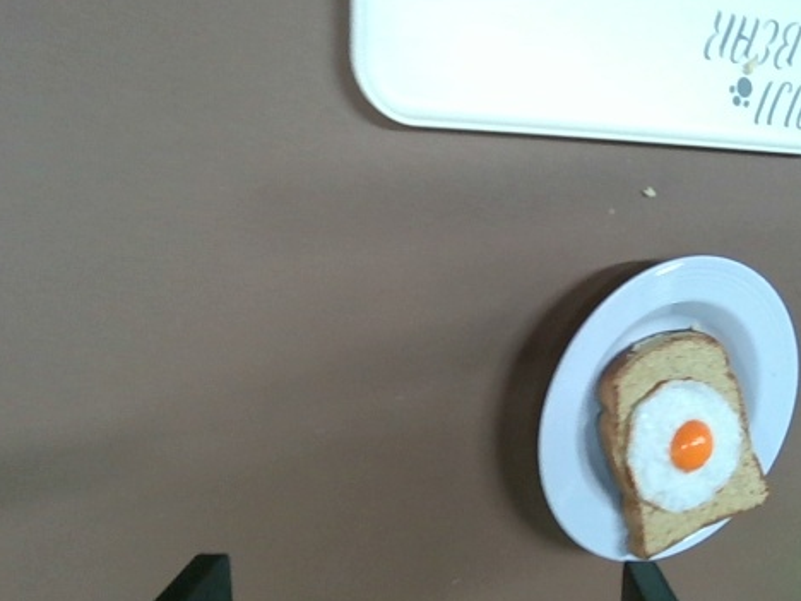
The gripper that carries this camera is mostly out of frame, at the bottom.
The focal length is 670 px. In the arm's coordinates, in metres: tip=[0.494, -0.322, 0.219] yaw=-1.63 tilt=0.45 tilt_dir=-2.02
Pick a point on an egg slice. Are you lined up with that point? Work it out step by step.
Egg slice: at (687, 430)
Spot straight below the gripper: (282, 365)
Offset right in the picture ≈ 0.250 m
Offset up in the picture ≈ -0.067 m
Picture right, in the arm's axes = (cos(yaw), sin(yaw)) = (cos(-1.63), sin(-1.63)) = (-0.059, -0.998)
Picture up, in the arm's axes = (-sin(yaw), cos(yaw)) = (0.998, -0.059)
Move = offset right × picture right + offset up × picture up = 0.250 × (-0.059, -0.998) + (-0.067) × (0.998, -0.059) = (-0.082, -0.246) m
New position = tip + move = (0.494, -0.322) + (-0.082, -0.246) = (0.412, -0.568) m
Length of the move = √((-0.082)² + (-0.246)²) = 0.259 m
Lined up (within 0.02 m)? 0.259 ≥ 0.02, so no
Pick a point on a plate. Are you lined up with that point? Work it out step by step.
Plate: at (716, 295)
Spot straight below the gripper: (282, 365)
Offset right in the picture ≈ 0.278 m
Offset up in the picture ≈ 0.020 m
Picture right, in the arm's axes = (cos(yaw), sin(yaw)) = (cos(-1.63), sin(-1.63)) = (-0.059, -0.998)
Picture up, in the arm's axes = (-sin(yaw), cos(yaw)) = (0.998, -0.059)
Move = offset right × picture right + offset up × picture up = 0.278 × (-0.059, -0.998) + 0.020 × (0.998, -0.059) = (0.004, -0.279) m
New position = tip + move = (0.494, -0.322) + (0.004, -0.279) = (0.498, -0.601) m
Length of the move = √(0.004² + (-0.279)²) = 0.279 m
Lined up (within 0.02 m)? 0.279 ≥ 0.02, so no
